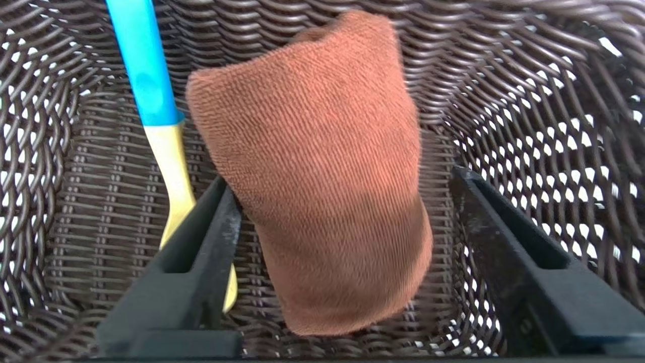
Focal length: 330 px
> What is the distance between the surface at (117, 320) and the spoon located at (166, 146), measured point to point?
The distance is about 3.5 inches.
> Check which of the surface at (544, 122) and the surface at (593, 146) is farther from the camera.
I think the surface at (544, 122).
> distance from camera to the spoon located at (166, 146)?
It's 5.5 inches away.
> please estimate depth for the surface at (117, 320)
Close to 2.6 inches.
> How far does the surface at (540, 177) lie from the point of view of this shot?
About 6.3 inches from the camera.
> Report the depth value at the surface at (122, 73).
Its depth is about 7.5 inches.
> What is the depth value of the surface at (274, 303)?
The camera is 7.3 inches from the surface at (274, 303).
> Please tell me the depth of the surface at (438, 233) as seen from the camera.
Close to 7.9 inches.
